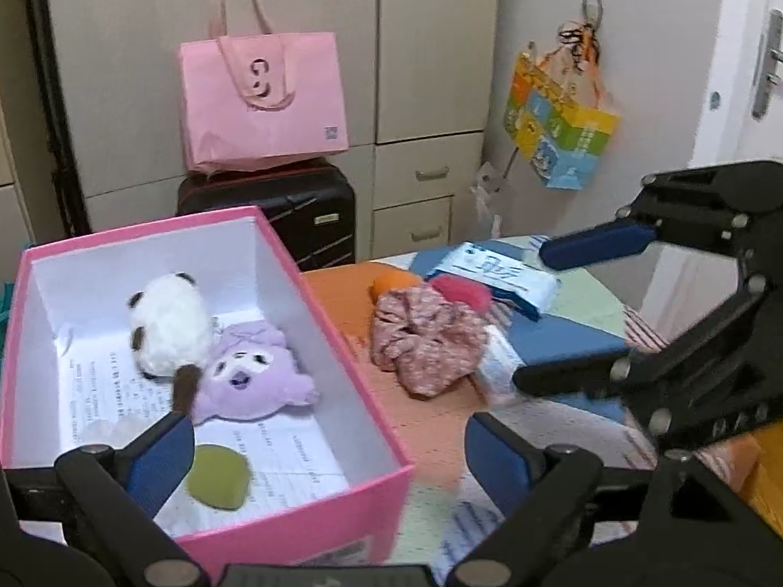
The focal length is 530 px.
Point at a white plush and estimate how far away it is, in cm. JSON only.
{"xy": [170, 328], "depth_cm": 38.8}
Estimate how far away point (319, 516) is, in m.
0.225
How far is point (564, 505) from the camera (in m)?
0.076
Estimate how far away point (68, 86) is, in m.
0.906
